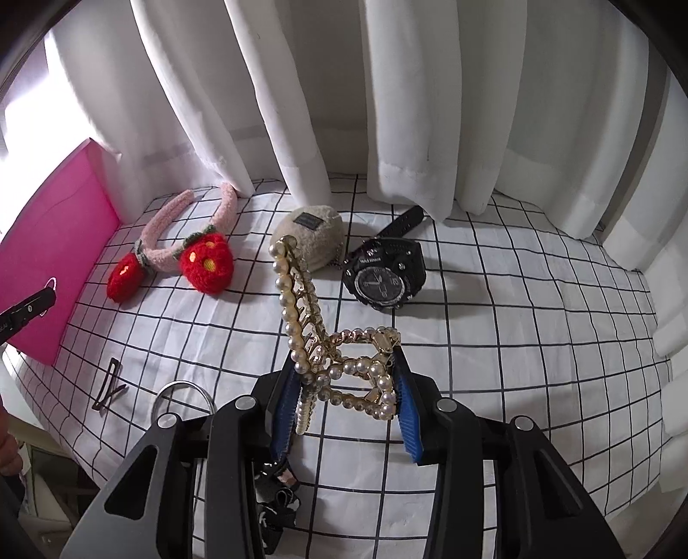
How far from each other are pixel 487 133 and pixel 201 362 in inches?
13.71

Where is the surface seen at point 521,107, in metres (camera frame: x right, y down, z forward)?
(0.206, -0.216, 0.196)

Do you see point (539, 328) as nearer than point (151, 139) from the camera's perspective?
Yes

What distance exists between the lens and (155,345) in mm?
217

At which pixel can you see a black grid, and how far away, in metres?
[516,310], 0.213 metres

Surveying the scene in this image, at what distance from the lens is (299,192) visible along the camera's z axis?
274 mm

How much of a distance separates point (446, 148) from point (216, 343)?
27.2 cm

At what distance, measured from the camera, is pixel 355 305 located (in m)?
0.230

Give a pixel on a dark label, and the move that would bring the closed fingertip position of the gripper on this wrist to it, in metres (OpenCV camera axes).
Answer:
(309, 220), offset (-0.033, -0.103, 0.105)

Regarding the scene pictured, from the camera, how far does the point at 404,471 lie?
15.3cm

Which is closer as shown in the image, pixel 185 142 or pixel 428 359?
pixel 428 359

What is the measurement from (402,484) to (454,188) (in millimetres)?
278

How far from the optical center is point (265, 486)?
0.135 meters

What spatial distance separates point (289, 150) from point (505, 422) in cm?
30.8

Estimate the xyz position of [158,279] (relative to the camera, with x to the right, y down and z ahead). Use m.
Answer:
(-0.229, -0.017, 0.268)

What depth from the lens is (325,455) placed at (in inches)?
6.45

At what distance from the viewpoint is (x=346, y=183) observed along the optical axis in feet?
1.088

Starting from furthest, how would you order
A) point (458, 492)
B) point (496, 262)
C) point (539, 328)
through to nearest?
point (496, 262), point (539, 328), point (458, 492)

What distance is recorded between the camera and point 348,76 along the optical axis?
0.229 meters
